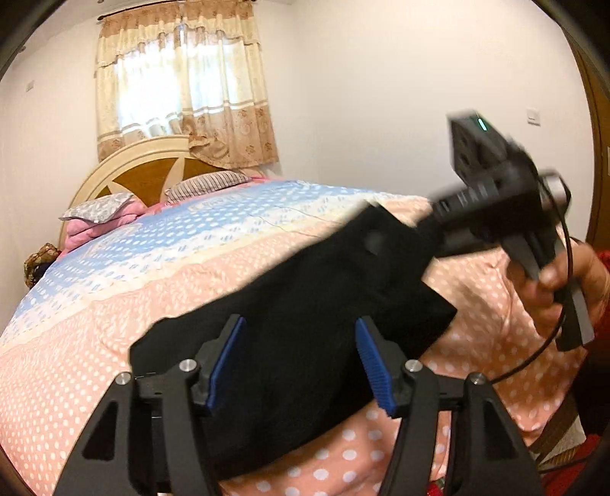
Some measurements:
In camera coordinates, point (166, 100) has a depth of 1.32 m.
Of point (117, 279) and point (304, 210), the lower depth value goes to point (117, 279).
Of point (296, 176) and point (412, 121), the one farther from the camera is point (296, 176).
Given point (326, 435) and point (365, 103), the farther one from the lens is point (365, 103).
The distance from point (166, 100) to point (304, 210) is 1.64 m.
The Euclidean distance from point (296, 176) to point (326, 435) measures 2.25 m.
